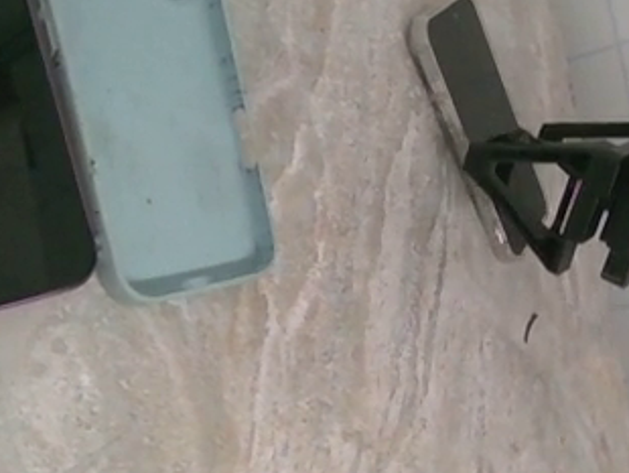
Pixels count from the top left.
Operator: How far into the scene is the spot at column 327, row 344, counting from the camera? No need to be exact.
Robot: Approximately 0.33 metres
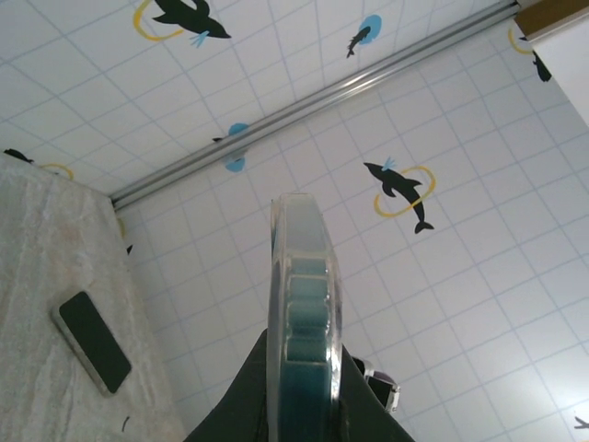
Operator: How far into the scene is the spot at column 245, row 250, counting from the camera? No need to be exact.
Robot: Approximately 0.76 metres
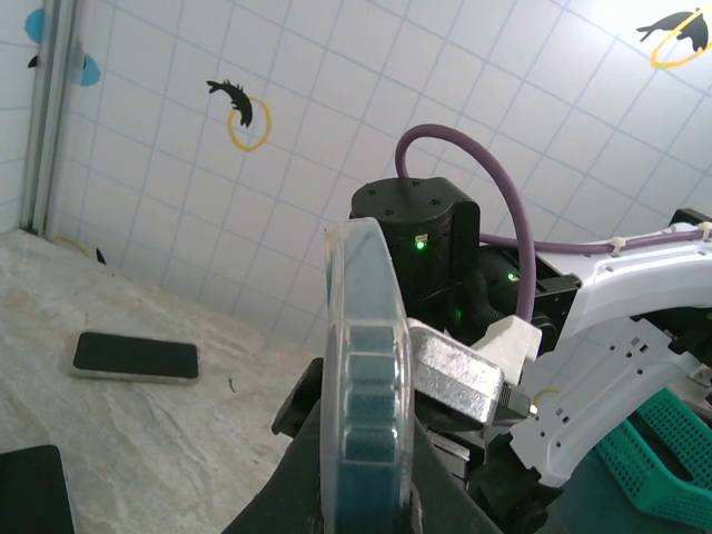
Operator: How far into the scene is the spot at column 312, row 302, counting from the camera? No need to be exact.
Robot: Approximately 0.79 metres
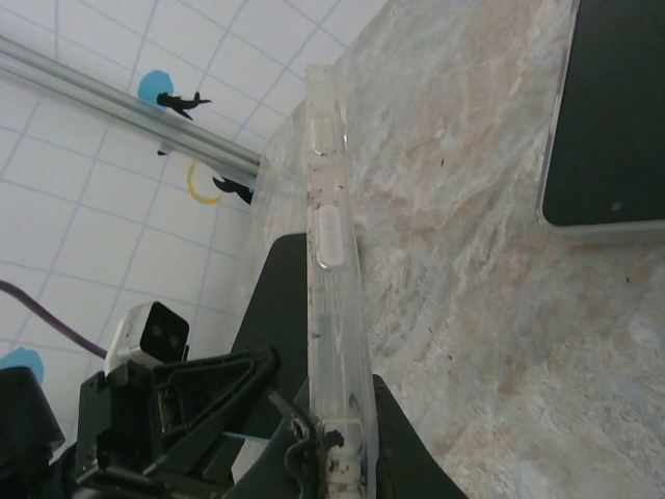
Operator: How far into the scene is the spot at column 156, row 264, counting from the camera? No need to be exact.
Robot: Approximately 0.54 metres
